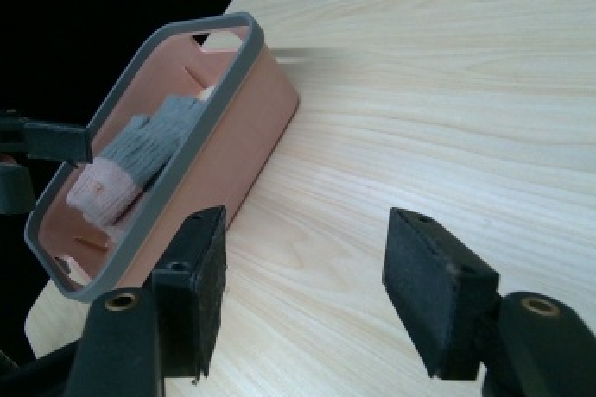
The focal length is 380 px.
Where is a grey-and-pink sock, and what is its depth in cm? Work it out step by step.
Position in the image: (133, 159)
Opposite edges: (84, 212), (186, 97)
Size in pixels = sqrt((186 - 84)^2 + (212 - 97)^2) = 154 px
Physical size: about 14.9 cm
Distance from the camera = focal length * physical size / size in pixels = 380 * 14.9 / 154 = 36.8 cm
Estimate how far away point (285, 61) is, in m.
0.407
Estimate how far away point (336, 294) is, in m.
0.253
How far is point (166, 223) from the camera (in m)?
0.286
